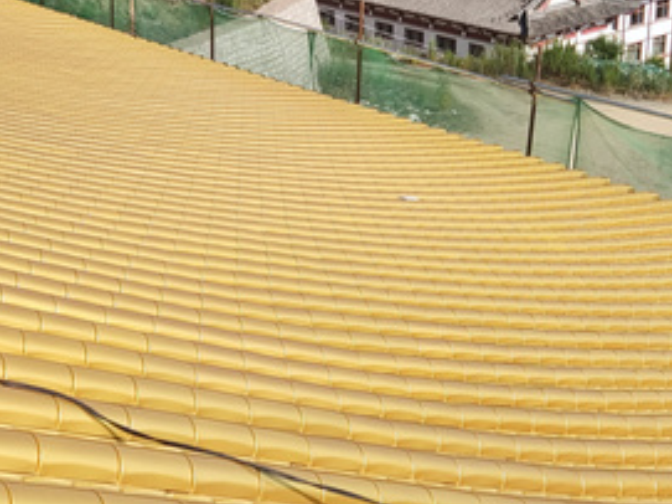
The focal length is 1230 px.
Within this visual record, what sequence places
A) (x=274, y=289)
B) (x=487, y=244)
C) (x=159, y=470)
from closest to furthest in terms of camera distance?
(x=159, y=470), (x=274, y=289), (x=487, y=244)

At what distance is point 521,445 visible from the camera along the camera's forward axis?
16.6 feet

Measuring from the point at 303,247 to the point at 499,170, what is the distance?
373 cm

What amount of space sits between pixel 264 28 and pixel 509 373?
11921 mm

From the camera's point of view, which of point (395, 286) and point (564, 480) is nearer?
point (564, 480)

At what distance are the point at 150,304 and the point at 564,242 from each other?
4.15 metres

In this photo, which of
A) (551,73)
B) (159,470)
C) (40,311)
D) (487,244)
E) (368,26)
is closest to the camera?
(159,470)

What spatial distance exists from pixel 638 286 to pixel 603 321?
0.94 m

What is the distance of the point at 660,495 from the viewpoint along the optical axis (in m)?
5.09

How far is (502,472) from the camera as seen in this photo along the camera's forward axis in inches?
183

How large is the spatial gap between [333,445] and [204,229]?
273 centimetres

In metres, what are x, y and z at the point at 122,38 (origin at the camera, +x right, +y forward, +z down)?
(-2.68, 15.20, -2.69)

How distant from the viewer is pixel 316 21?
25969mm

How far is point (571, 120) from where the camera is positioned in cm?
1445

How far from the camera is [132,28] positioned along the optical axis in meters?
17.1

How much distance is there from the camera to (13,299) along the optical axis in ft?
14.6

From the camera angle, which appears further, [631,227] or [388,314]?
[631,227]

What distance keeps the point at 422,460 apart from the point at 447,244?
3.61m

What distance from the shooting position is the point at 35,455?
3276mm

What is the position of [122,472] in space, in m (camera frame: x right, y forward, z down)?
(-0.60, 3.46, 0.63)

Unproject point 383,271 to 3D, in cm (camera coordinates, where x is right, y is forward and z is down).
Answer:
(26, 702, 11)

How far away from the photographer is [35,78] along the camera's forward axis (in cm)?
1047

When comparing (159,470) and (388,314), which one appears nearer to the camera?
(159,470)
